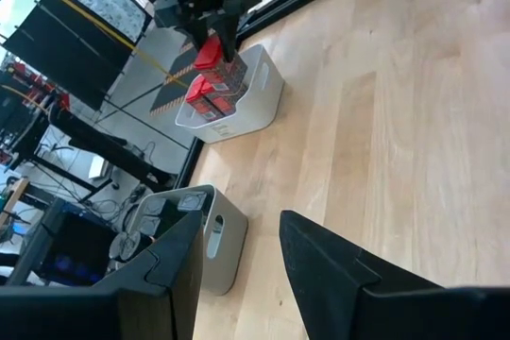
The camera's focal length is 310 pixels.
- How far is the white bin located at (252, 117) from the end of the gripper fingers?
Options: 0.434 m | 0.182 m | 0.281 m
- 0.434 m
